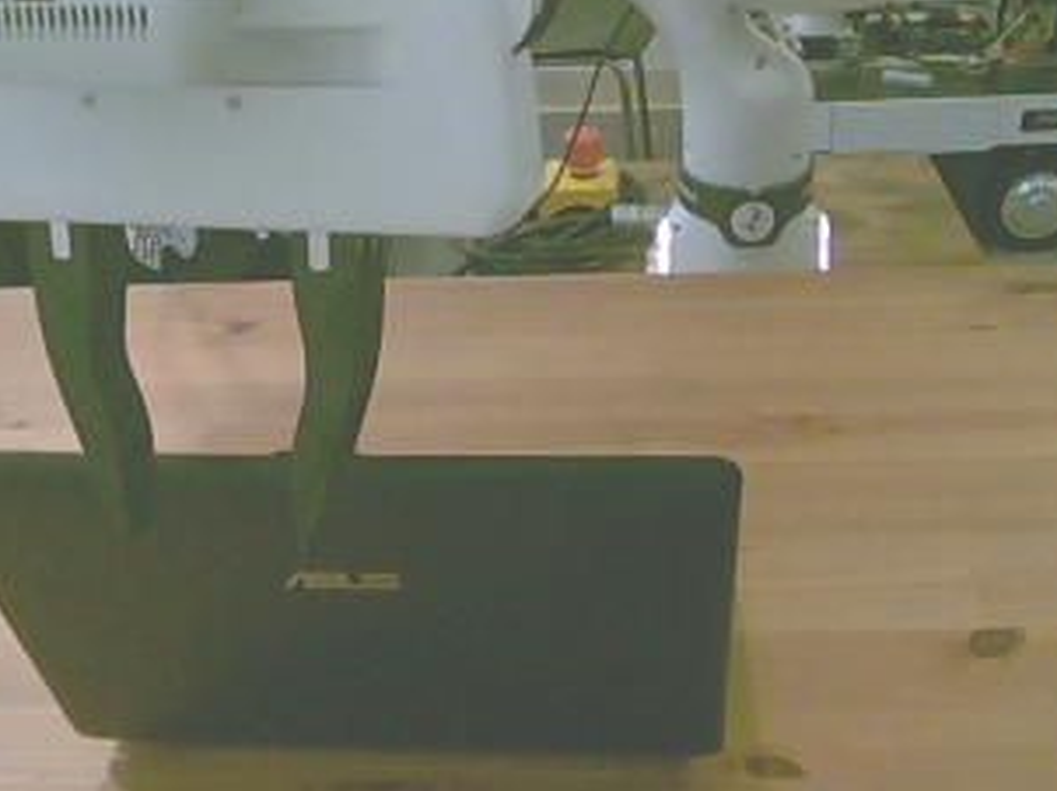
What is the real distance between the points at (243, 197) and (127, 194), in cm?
3.5
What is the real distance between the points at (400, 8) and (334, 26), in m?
0.020
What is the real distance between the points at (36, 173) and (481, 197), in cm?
13.1
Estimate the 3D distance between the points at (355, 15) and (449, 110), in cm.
3.5
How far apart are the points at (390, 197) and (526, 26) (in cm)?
5.6
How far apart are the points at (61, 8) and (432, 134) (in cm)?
11.0
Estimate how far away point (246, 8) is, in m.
0.356
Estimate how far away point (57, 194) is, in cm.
38.5
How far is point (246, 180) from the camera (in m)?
0.368
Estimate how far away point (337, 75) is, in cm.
35.3
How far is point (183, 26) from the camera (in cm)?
36.4
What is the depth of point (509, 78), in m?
0.345
